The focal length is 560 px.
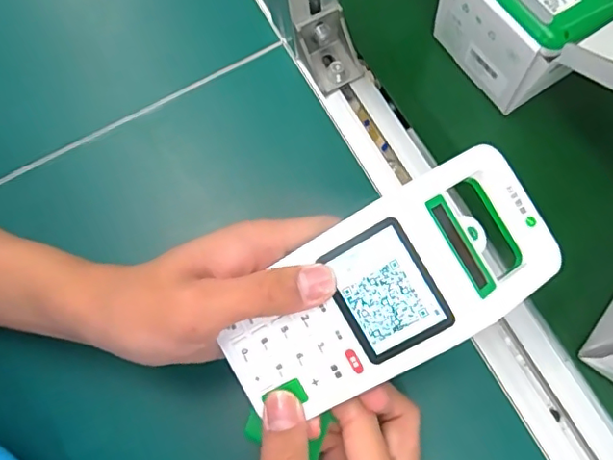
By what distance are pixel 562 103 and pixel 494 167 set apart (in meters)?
0.151

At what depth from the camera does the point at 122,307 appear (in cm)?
26.2

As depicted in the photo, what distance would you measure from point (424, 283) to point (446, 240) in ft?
0.074

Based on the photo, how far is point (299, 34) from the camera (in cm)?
39.1

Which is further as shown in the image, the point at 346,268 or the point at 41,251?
the point at 41,251

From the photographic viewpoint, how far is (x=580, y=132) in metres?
0.395

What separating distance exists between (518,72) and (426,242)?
0.526ft

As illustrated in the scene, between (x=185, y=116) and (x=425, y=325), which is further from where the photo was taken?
(x=185, y=116)

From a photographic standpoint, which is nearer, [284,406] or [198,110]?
[284,406]

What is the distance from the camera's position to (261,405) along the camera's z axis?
0.889ft

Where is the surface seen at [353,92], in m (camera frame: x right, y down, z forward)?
(0.035, -0.101, 0.414)

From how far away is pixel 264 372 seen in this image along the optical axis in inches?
10.65

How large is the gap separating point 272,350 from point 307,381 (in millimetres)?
22

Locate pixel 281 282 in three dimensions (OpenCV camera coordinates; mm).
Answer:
(-11, 23, 250)

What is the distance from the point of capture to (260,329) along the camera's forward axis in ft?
0.885

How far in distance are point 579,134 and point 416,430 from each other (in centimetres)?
24.2

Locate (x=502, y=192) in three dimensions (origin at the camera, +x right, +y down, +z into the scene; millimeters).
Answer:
(101, -19, 289)

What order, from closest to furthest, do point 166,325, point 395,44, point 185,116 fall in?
point 166,325, point 185,116, point 395,44

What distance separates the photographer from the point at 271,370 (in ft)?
0.886

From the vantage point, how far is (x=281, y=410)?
259mm

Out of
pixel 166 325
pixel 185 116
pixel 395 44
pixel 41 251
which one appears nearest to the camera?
pixel 166 325

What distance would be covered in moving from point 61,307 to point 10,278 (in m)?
0.038

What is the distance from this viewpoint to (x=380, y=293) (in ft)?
0.852
